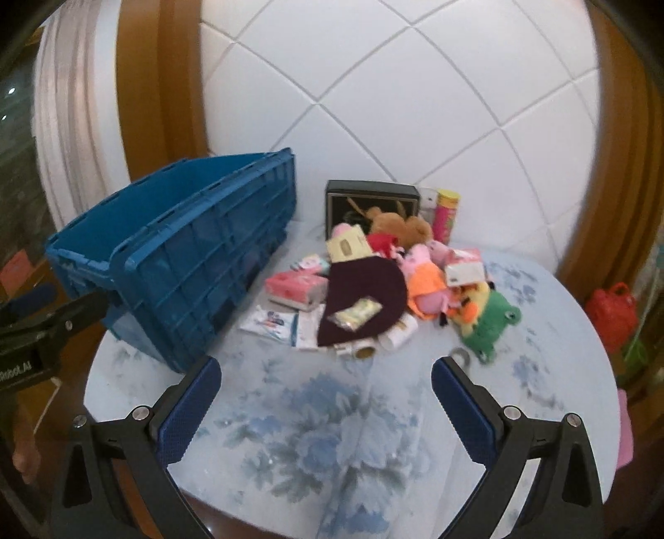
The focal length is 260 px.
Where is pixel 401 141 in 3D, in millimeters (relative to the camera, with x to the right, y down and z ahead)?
(236, -451, 703)

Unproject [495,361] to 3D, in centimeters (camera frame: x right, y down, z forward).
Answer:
(36.4, 16.9, 44.8)

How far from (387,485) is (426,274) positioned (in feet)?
1.43

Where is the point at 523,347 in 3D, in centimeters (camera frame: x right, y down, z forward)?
(47.0, 15.3, 46.5)

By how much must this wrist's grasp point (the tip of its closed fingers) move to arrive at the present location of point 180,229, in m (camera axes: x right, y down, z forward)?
(-0.203, -0.111, 0.178)

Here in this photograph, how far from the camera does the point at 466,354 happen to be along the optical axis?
1.526ft

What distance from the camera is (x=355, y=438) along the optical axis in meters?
0.35

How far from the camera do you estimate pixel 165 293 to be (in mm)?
302

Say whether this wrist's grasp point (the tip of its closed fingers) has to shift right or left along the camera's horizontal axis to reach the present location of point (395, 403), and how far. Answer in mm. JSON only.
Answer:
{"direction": "right", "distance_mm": 118}

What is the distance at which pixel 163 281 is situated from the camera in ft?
0.97

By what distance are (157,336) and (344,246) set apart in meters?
0.47

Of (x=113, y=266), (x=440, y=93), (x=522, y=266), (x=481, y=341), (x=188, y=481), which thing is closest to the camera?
(x=113, y=266)

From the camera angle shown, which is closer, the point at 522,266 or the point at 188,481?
the point at 188,481

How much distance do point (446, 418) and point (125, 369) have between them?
0.67m

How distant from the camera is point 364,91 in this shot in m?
0.63

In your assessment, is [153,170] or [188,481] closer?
[188,481]

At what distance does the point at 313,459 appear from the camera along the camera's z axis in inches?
12.92

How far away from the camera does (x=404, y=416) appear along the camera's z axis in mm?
379

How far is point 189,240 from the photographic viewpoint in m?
0.33

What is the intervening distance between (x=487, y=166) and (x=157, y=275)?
92.1cm

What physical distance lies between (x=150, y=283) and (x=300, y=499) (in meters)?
0.37

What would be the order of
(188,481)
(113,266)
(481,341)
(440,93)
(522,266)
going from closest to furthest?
(113,266) < (188,481) < (481,341) < (440,93) < (522,266)

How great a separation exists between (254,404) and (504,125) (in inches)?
39.77

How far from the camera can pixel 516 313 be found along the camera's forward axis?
0.39m

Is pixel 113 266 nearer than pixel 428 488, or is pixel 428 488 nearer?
pixel 113 266

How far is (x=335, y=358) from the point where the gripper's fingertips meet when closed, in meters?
0.37

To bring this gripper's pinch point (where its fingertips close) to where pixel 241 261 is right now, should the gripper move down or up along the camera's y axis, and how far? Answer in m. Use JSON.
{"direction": "up", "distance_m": 0.079}
